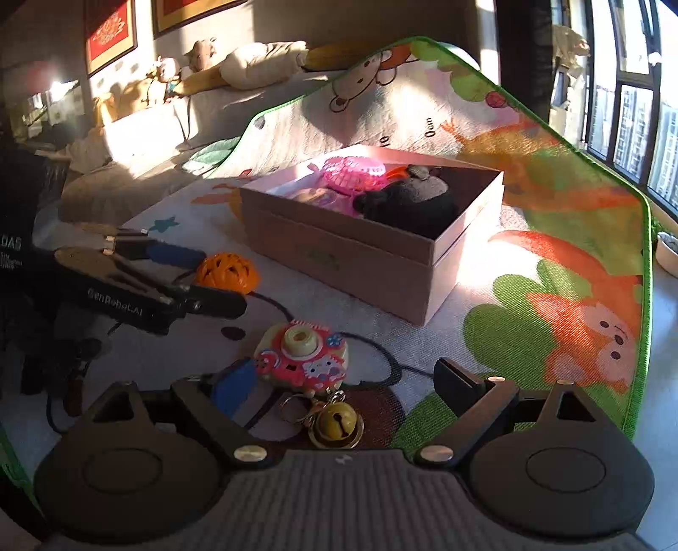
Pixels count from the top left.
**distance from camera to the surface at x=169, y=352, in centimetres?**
20.9 cm

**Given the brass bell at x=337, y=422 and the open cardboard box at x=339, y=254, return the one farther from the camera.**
the open cardboard box

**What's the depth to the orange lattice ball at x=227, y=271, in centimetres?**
25.0 cm

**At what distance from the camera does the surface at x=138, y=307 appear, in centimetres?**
13.2 cm

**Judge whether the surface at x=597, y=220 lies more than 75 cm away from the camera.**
no

